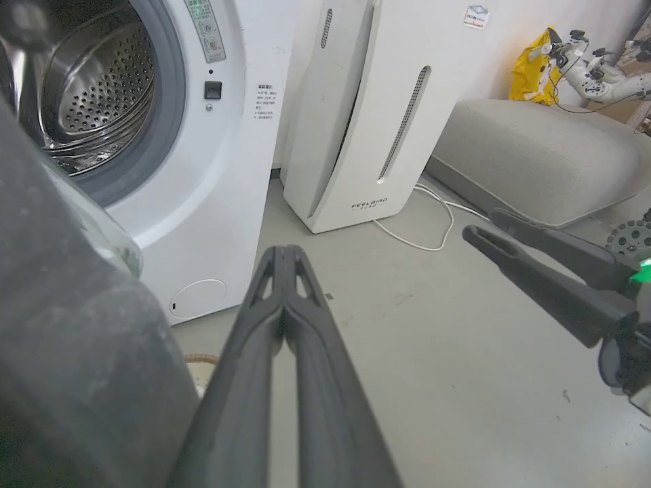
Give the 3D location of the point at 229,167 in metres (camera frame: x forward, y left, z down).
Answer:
(0.465, 0.140, -0.111)

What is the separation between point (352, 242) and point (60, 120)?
0.802 metres

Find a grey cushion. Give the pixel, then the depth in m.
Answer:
(539,156), 1.056 m

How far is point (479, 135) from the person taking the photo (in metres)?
1.195

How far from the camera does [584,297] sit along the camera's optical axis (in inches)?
6.50

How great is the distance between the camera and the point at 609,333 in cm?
16.0

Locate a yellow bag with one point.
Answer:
[529, 64]

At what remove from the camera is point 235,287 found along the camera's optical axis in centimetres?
65.8

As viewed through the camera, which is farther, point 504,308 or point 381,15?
point 504,308

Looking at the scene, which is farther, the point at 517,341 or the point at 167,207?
the point at 517,341

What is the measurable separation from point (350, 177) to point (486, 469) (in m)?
0.683

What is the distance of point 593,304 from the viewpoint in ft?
0.533

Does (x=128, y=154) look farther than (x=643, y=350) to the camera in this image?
Yes

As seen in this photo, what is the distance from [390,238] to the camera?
3.620ft

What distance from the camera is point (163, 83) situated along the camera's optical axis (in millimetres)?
363

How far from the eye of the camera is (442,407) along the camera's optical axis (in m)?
0.703

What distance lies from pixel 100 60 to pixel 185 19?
393 mm

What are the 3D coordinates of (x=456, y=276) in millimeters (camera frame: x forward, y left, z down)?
(1042, -394, 98)

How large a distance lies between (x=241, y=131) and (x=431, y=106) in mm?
564
